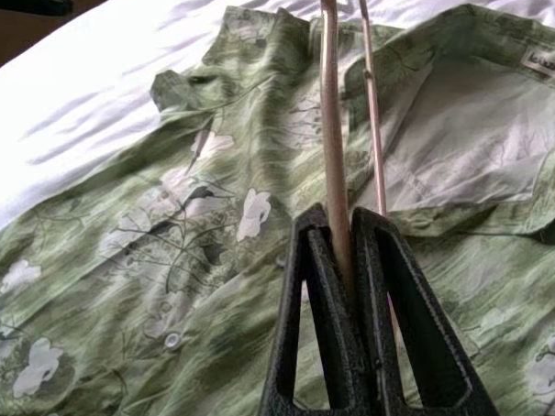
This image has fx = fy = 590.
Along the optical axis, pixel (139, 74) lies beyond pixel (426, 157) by 10.0 inches.
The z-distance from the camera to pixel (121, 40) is 31.0 inches.
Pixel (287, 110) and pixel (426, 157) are 6.4 inches apart.
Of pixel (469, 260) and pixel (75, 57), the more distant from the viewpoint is pixel (75, 57).
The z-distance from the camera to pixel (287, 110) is 22.8 inches.
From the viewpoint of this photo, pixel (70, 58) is 31.3 inches away.
